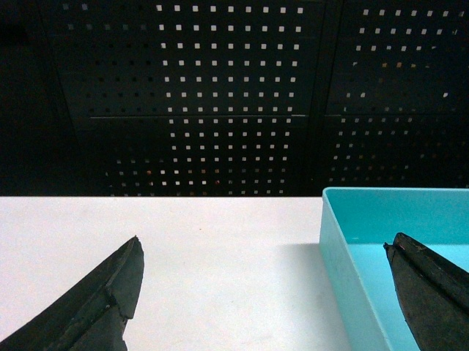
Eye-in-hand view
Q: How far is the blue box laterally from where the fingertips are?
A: 4.0 inches right
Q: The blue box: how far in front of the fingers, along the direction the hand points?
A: about 4.1 inches
